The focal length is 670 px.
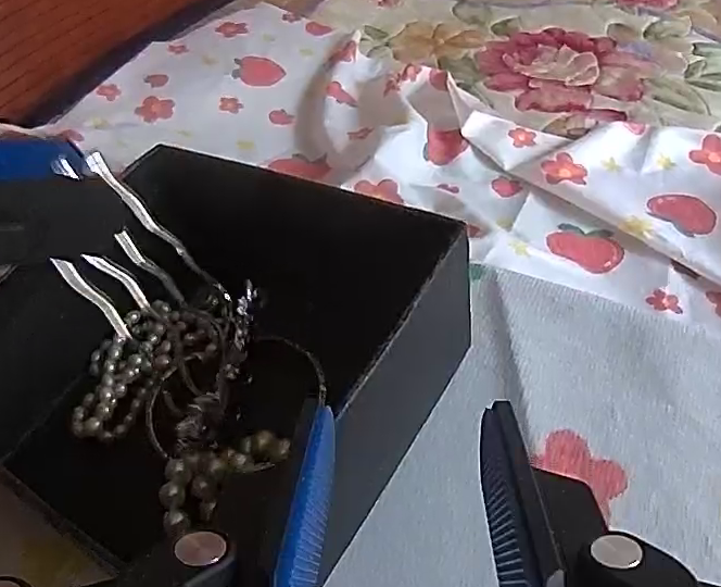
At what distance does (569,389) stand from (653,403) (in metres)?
0.028

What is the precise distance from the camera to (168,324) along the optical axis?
9.37 inches

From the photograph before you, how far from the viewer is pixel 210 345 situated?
0.230m

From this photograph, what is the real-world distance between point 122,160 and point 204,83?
0.798 feet

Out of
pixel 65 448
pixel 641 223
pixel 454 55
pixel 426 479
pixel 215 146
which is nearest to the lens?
pixel 426 479

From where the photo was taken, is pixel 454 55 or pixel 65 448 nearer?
pixel 65 448

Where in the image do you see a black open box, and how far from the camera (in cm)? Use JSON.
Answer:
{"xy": [399, 349], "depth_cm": 16.5}

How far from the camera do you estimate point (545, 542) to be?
3.09 inches

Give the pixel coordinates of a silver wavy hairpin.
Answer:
(133, 248)

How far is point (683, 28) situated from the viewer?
0.974 metres

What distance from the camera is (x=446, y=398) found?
213 millimetres

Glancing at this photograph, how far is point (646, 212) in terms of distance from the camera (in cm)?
66.1

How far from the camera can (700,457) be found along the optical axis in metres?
0.182

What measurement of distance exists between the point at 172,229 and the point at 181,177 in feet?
0.079

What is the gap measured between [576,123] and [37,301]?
29.00 inches

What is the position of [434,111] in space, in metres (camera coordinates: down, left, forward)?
(-0.227, -0.092, 0.811)

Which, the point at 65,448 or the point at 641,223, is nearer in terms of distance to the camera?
the point at 65,448

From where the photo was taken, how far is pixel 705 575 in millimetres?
156

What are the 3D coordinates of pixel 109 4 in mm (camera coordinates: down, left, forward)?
(-492, 445, 1029)
